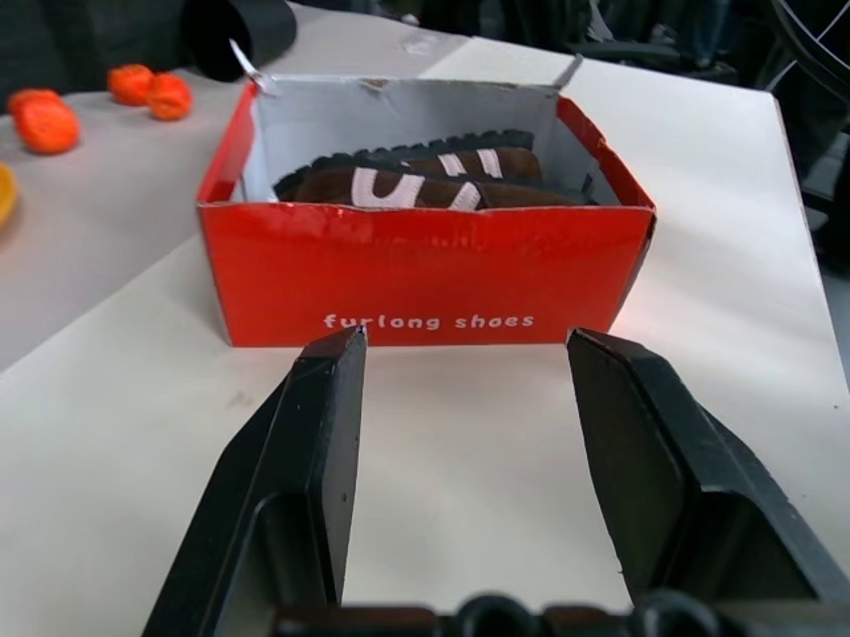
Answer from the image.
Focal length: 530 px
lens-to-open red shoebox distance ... 23cm.
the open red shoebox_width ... 19cm.
